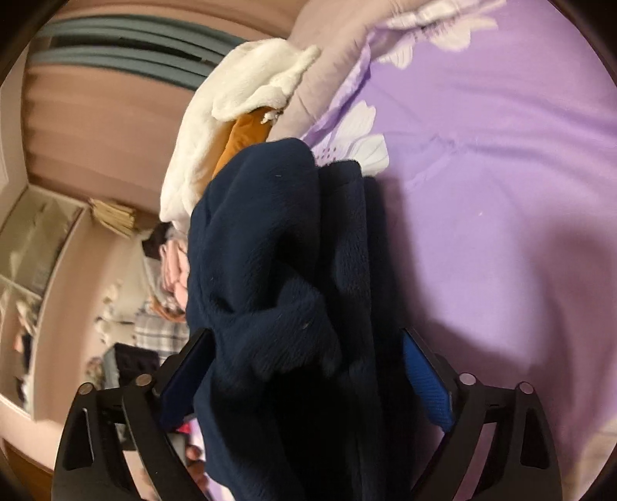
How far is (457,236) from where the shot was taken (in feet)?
0.34

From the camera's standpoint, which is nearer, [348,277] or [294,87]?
[348,277]

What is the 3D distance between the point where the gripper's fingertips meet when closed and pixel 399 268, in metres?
0.07

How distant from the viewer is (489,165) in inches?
3.51

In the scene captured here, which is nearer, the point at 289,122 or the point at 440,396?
the point at 440,396

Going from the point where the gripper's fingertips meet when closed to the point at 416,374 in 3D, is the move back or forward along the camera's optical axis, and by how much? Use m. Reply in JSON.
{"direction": "back", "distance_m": 0.043}

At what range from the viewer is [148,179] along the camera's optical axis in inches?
49.42

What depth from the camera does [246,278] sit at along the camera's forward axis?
0.321 ft

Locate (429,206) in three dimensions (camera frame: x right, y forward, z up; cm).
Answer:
(7.2, 12.3, 3.4)

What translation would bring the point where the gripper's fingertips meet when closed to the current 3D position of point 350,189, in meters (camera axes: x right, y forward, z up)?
(0.025, 0.006, 0.081)

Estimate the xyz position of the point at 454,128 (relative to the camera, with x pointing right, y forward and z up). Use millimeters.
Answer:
(95, 112, 87)

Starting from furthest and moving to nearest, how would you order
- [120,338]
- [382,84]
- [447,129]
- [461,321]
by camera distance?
1. [120,338]
2. [382,84]
3. [447,129]
4. [461,321]

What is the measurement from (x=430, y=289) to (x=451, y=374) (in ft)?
0.17

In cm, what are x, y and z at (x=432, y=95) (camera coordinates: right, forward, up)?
(9.9, 13.2, 13.3)

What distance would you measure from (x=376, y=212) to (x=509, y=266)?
0.327ft

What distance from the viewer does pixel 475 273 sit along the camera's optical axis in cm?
9.0

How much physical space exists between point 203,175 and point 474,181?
1.729ft

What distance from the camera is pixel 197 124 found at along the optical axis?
16.27 inches

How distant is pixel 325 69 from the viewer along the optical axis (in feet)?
0.87

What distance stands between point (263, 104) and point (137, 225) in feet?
5.68

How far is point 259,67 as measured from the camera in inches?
12.72

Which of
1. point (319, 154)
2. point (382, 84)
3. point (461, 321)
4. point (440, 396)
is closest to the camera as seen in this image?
point (440, 396)

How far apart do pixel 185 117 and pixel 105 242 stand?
1.59 meters

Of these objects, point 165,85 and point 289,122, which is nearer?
point 289,122

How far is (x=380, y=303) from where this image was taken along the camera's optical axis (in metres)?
0.14

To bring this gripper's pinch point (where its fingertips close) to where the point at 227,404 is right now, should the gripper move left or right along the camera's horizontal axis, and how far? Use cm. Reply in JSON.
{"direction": "left", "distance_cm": 3.7}

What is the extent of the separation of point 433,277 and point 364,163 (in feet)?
0.41
